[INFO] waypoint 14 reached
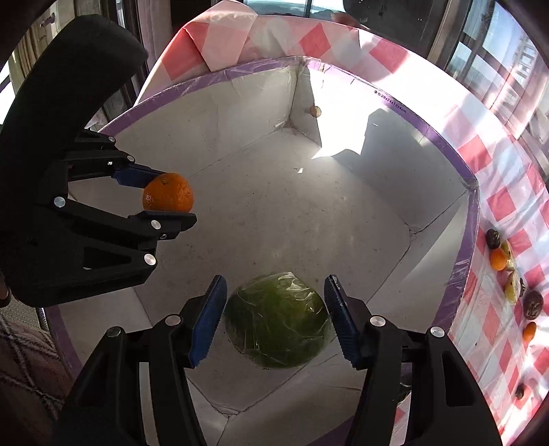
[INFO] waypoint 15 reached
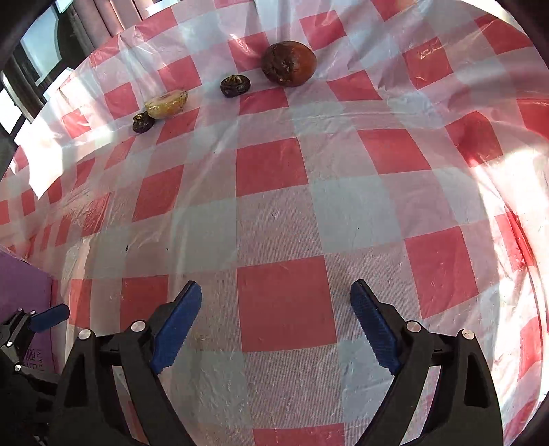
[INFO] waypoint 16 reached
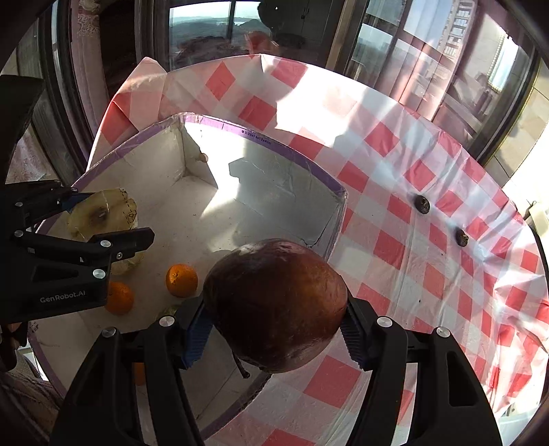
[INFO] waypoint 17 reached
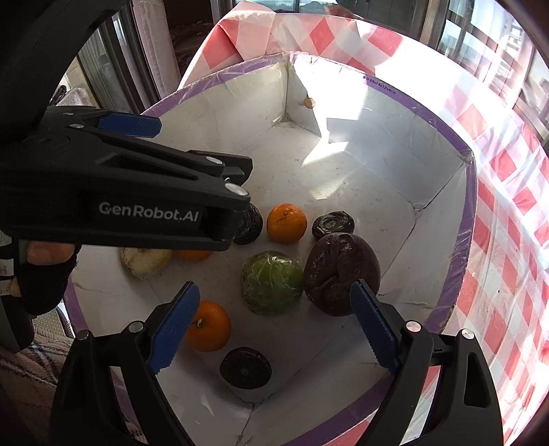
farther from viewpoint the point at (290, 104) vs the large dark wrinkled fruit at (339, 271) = The point at (290, 104).
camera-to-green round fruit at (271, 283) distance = 16.5 cm.
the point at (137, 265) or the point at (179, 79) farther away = The point at (179, 79).
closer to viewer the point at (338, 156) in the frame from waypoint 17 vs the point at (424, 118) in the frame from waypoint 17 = The point at (424, 118) in the frame from waypoint 17.
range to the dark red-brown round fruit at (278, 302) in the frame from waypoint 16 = 7.0 cm.
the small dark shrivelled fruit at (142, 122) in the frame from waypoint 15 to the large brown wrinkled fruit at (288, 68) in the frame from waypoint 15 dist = 21.4 cm.
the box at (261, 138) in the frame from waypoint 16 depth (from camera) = 22.2 cm.
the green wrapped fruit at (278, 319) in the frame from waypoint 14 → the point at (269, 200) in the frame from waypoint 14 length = 16.6 cm.
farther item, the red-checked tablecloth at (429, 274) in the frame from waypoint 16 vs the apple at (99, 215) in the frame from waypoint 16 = The red-checked tablecloth.
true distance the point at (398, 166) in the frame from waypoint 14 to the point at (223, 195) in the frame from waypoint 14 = 20.1 cm.
